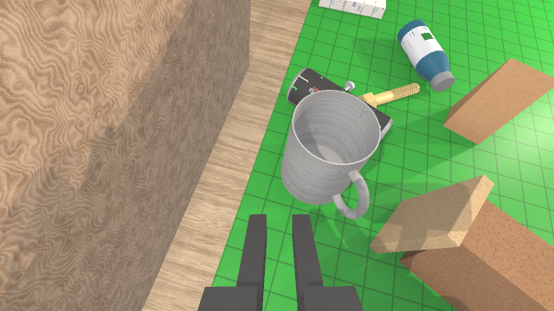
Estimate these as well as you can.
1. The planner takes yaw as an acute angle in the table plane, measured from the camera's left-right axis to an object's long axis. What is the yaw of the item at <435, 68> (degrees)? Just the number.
76
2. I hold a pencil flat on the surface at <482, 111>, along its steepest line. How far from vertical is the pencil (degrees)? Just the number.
0
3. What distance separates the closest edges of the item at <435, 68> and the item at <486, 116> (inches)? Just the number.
1.1
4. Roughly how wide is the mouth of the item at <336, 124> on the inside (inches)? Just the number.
3.3
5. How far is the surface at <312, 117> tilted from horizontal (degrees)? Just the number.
90
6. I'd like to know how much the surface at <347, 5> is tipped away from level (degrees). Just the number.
90
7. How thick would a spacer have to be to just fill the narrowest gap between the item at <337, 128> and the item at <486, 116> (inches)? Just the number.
6.6
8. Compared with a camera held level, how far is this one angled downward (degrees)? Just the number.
61
